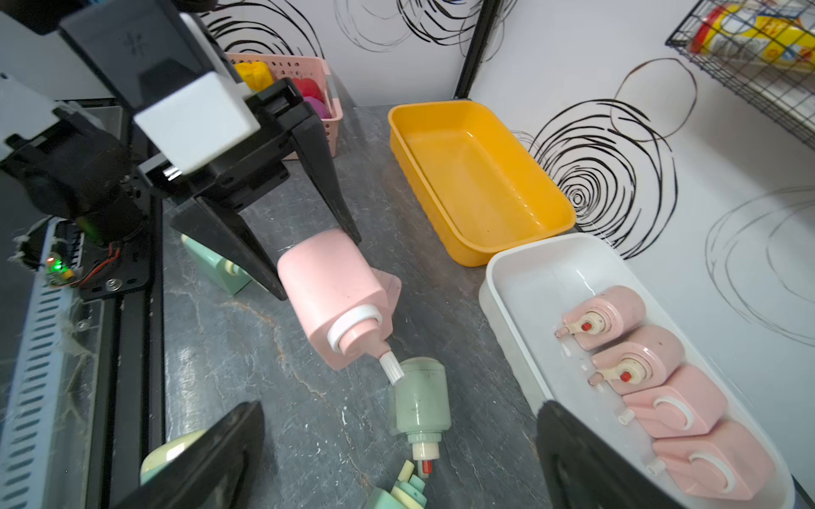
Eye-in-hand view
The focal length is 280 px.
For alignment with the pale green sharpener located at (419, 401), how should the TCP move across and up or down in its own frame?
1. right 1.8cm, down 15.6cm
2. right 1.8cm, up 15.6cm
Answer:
1. right 1.8cm, down 15.6cm
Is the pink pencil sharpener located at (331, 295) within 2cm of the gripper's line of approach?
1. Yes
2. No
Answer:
2. No
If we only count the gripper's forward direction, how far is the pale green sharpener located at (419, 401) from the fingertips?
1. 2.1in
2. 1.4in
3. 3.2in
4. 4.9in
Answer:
4. 4.9in
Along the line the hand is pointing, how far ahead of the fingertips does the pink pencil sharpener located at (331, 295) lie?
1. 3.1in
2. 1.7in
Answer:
1. 3.1in
